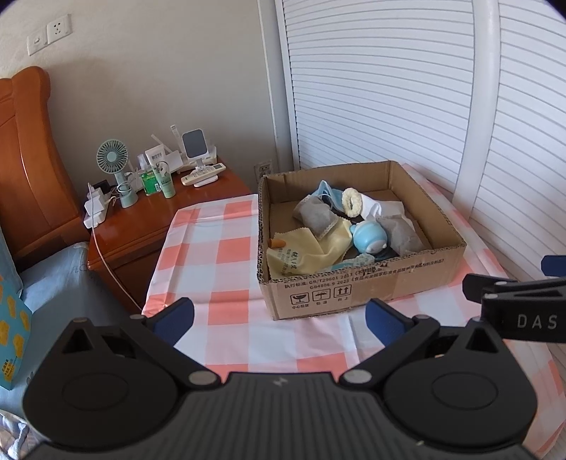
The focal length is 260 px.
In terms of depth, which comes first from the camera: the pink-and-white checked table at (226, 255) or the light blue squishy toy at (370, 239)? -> The light blue squishy toy
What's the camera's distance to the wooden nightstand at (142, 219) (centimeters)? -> About 63.9 centimeters
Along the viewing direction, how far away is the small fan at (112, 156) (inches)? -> About 24.8 inches
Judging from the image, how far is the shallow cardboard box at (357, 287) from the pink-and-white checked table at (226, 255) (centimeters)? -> About 22.1 centimeters
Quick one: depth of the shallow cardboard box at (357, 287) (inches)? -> About 11.1 inches
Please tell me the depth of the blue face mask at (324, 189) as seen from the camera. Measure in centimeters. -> About 44.9 centimeters
